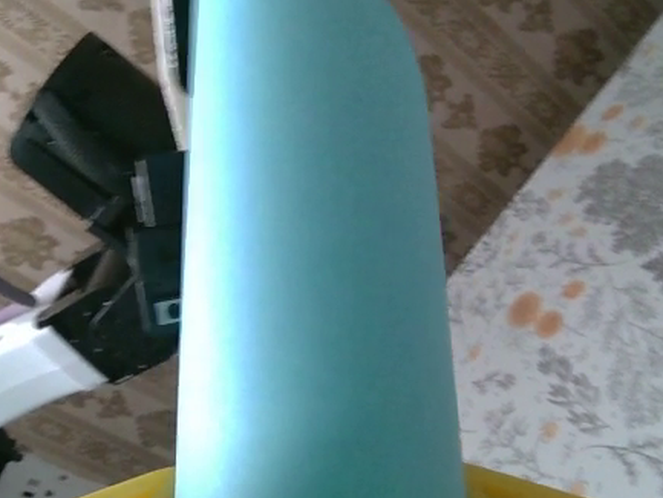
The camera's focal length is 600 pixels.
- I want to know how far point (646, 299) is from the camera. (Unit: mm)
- 488 millimeters, roughly.
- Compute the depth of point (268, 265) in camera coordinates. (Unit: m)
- I'd say 0.07 meters.
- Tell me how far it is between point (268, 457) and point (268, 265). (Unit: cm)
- That's roughly 2 centimeters.
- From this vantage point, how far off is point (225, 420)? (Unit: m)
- It's about 0.07 meters away.
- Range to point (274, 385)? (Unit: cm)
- About 6 centimeters from the camera.
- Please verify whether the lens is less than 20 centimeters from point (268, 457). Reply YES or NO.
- YES
